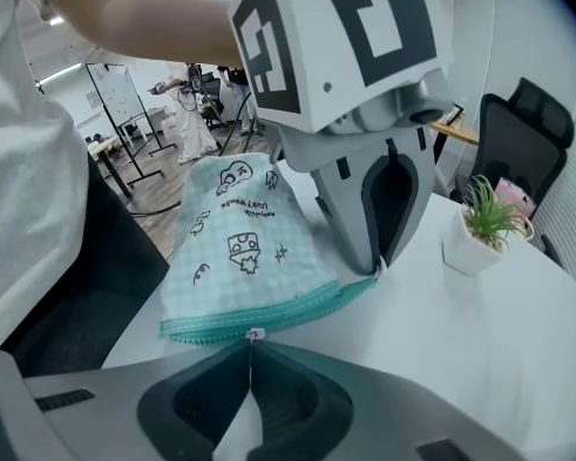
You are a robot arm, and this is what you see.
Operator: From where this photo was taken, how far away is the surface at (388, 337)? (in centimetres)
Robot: 11.4 centimetres
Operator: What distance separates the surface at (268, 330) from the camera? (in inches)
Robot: 4.2 inches
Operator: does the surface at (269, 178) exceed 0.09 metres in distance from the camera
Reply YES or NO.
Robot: YES
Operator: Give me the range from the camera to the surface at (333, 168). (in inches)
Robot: 4.6 inches
